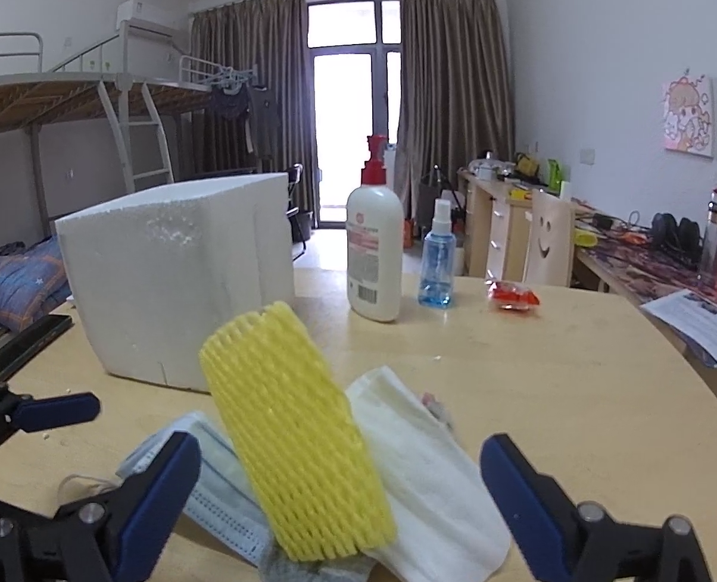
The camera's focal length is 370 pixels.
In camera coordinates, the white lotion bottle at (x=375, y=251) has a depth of 36 centimetres.
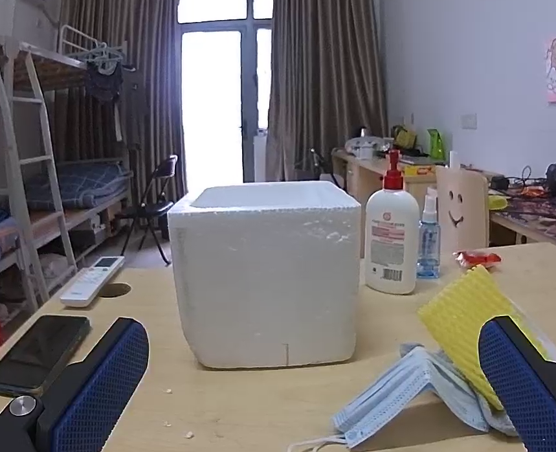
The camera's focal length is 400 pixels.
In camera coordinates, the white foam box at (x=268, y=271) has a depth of 35 centimetres.
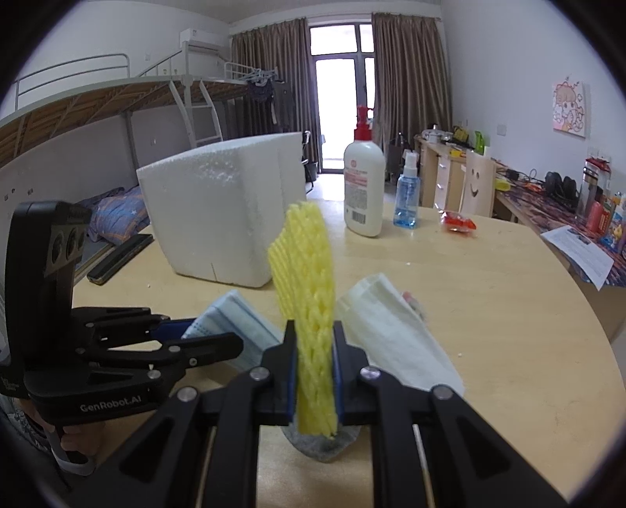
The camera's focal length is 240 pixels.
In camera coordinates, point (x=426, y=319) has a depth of 22 centimetres.
